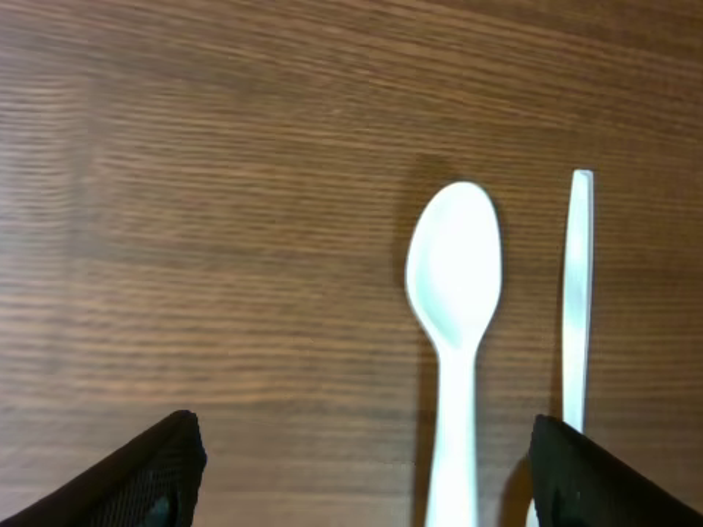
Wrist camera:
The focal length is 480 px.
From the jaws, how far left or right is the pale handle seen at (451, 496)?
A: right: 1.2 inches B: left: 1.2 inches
A
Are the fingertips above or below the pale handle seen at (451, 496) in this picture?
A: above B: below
A
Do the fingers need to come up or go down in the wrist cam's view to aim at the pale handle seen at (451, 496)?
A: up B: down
B
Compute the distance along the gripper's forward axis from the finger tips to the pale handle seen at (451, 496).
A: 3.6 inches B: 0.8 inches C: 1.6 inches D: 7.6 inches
C
